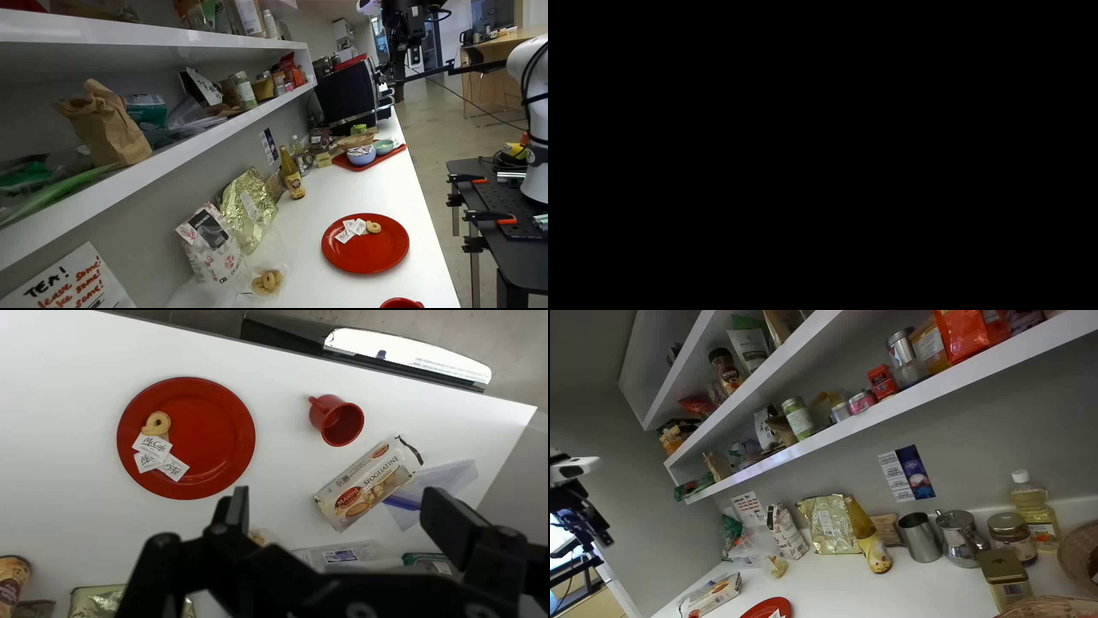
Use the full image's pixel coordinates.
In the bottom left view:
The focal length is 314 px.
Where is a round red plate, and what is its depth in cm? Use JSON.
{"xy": [205, 425], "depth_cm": 61.2}
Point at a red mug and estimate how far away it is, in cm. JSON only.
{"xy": [337, 418], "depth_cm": 68.8}
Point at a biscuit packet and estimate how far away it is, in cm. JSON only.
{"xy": [368, 484], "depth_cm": 75.0}
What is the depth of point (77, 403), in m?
0.54
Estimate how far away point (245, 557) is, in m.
0.10
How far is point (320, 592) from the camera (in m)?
0.08
